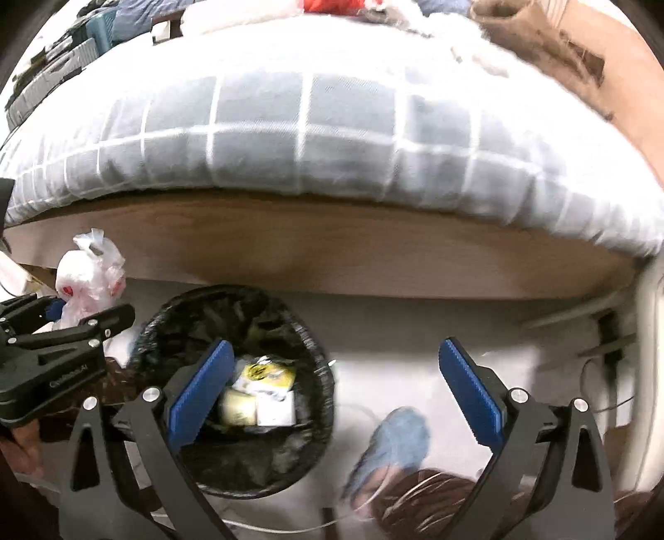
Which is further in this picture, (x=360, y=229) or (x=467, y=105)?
(x=360, y=229)

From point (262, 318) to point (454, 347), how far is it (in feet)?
0.914

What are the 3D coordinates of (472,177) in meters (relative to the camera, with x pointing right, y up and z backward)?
(0.079, 0.054, -0.128)

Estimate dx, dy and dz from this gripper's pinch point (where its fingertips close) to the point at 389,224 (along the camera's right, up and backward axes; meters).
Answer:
(0.039, 0.073, -0.066)

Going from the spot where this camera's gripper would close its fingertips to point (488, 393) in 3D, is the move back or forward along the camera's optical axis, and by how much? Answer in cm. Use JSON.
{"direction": "back", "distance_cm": 6.2}

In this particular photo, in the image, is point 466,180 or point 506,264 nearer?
point 466,180

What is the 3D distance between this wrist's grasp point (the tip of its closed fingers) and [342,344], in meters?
0.430

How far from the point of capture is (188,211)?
0.179 meters

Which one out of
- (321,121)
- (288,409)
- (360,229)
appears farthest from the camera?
(288,409)

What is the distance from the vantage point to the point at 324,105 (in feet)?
0.351

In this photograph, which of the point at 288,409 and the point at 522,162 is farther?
the point at 288,409

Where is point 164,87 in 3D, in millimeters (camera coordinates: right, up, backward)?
(-104, 110, -96)

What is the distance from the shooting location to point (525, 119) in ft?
0.383

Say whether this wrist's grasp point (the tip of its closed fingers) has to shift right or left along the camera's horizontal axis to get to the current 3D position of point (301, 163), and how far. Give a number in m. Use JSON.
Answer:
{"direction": "left", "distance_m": 0.020}

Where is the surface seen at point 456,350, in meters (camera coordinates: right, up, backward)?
(0.050, -0.034, -0.096)

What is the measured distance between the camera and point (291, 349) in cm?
33.6

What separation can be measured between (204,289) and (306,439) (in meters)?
0.233

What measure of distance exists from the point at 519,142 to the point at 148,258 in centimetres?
37.7

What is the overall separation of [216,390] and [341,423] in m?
0.472

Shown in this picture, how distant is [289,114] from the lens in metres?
0.107

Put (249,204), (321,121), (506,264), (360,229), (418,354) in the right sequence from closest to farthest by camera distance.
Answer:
(321,121) → (249,204) → (360,229) → (506,264) → (418,354)

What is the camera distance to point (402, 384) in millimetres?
511

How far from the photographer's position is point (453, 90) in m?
0.111

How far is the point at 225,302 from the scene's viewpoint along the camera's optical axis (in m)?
0.319

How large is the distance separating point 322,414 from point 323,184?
0.239 m

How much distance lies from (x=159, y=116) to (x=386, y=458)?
595 mm

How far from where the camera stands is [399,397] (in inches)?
19.61
